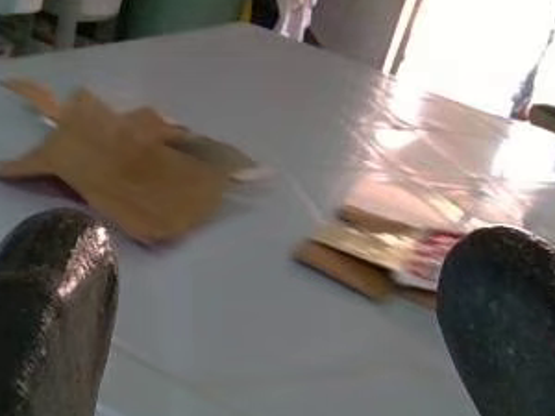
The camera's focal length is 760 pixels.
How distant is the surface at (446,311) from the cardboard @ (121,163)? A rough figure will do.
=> ~33 centimetres
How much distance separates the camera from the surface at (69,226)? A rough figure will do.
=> ~10 centimetres
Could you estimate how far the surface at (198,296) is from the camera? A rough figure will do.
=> ~36 centimetres
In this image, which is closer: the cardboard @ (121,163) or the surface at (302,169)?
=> the cardboard @ (121,163)
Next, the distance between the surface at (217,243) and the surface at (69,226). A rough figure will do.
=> ~31 centimetres
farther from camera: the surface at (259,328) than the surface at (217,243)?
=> no
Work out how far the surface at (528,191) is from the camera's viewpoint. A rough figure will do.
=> ~69 centimetres
